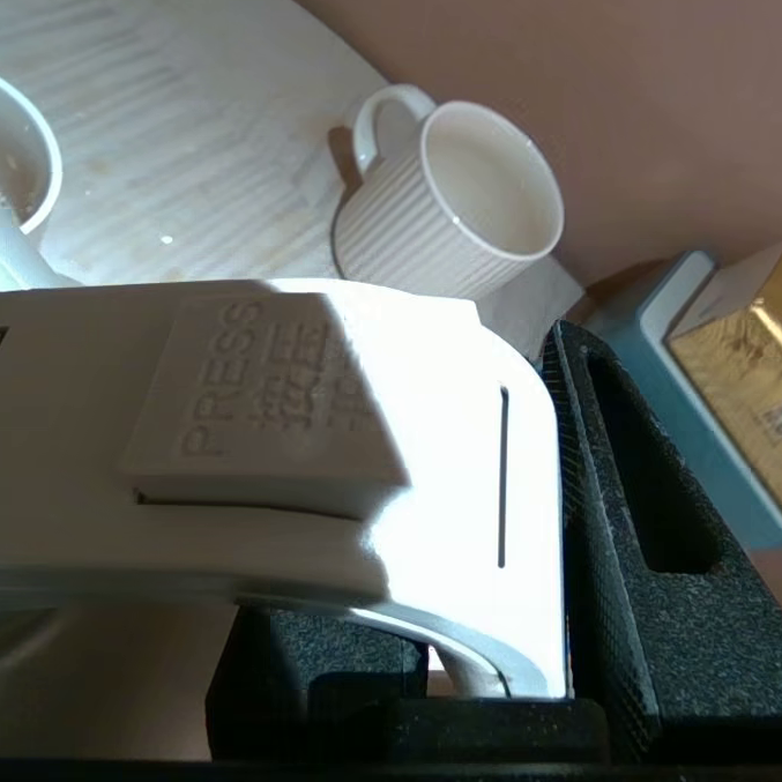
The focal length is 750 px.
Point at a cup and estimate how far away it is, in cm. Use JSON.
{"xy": [451, 217], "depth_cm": 35.2}
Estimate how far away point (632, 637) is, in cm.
6.8
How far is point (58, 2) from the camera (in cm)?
37.8
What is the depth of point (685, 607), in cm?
7.0
